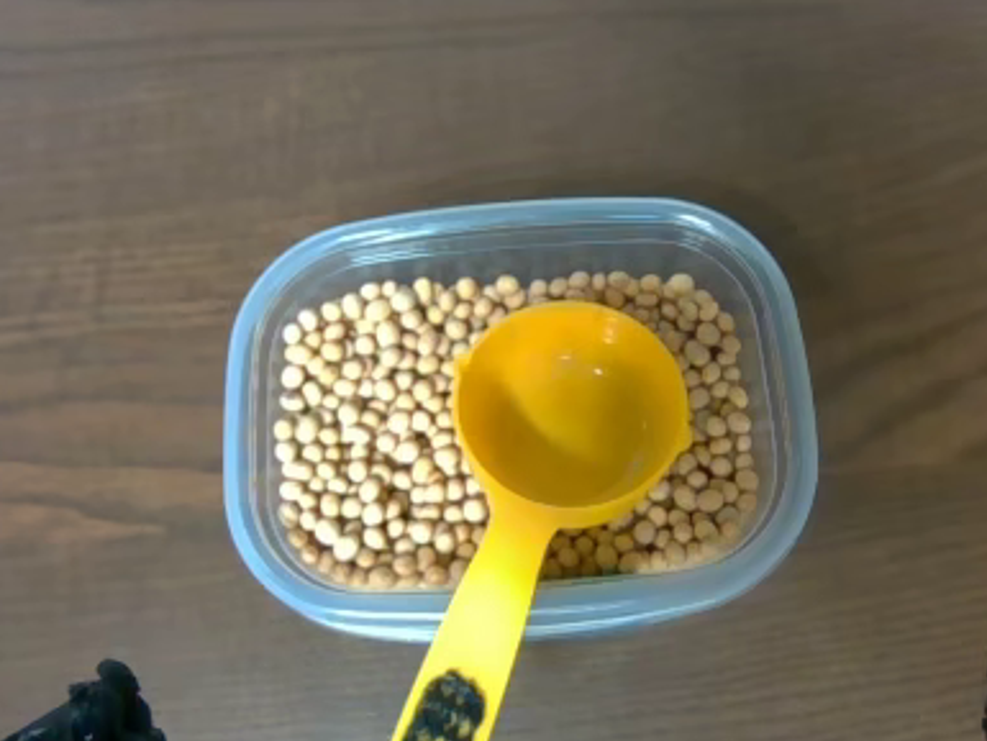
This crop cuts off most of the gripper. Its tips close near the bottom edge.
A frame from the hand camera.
How far forward must the end effector still travel before its fingertips come level with the bowl near 537,239 in m? No need to be exact.
Answer: 0.17
Please report the up or down distance, in the wrist camera image, between the gripper's pointing line and the bowl near 537,239. I need it in m. No need to be exact. Use signs: + is down.
Answer: -0.02
Along the approach direction, how far is the yellow scoop near 570,393 past the fingertips in m? No need to be exact.
Answer: 0.15
